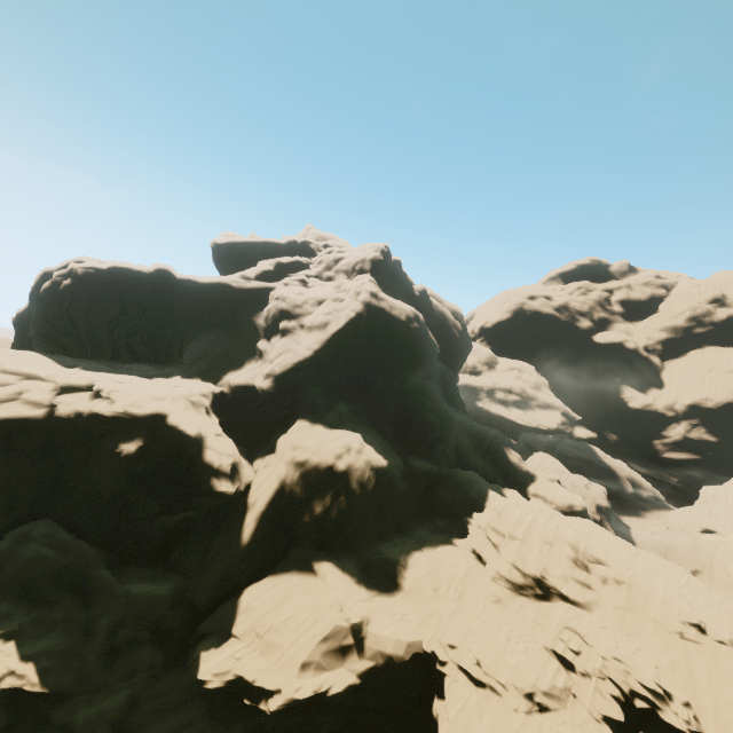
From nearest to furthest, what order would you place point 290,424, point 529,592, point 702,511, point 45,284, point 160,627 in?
point 160,627
point 529,592
point 290,424
point 45,284
point 702,511

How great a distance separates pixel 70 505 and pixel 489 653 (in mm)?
27777

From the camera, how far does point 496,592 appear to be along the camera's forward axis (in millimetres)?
23203

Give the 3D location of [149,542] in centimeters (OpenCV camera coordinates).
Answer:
(-1646, 1333, 2780)

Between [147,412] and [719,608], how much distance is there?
143 feet

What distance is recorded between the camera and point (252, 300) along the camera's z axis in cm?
4709

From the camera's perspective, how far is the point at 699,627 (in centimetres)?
2002

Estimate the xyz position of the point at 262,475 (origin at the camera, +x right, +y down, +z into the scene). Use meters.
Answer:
(-8.06, 8.50, 28.48)

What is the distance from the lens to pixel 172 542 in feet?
95.3

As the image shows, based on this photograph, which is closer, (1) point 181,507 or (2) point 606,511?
(1) point 181,507

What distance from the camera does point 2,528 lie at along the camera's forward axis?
22984mm

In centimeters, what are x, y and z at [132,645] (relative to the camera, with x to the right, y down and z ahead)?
(-1283, 1528, 2008)

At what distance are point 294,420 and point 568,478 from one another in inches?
2231

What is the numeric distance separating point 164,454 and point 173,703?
13.3 meters

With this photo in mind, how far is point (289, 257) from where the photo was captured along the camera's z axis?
55875 millimetres

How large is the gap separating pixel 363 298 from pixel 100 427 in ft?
93.4

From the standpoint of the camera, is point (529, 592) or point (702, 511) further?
point (702, 511)

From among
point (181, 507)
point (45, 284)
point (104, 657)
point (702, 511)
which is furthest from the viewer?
point (702, 511)

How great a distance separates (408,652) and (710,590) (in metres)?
29.2

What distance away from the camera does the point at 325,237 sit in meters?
72.9

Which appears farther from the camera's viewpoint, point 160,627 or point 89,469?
point 89,469

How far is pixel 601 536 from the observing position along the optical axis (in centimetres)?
3544

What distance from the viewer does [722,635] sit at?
19281mm
